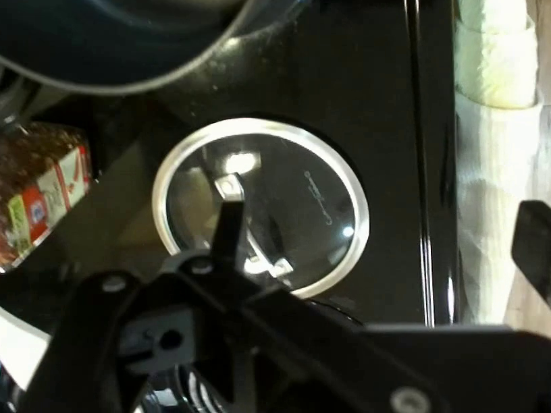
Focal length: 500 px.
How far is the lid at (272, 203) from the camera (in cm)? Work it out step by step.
Physical span ≈ 17.5 cm
Edges: (161, 165), (367, 236)
Span in pixels = √((367 - 161)² + (236 - 165)²) = 218 px
Distance from the camera = focal length · physical span / span in pixels = 500 · 17.5 / 218 = 40.1 cm
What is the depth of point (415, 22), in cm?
32.2
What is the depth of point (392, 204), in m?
0.390
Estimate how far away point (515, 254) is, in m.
0.160
